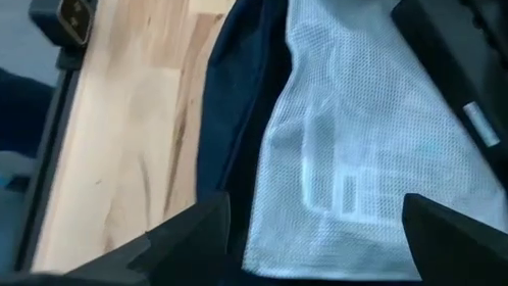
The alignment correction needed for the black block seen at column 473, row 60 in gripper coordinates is 13.9 cm right and 3.2 cm up.
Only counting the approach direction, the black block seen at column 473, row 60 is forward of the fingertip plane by 18.0 cm.
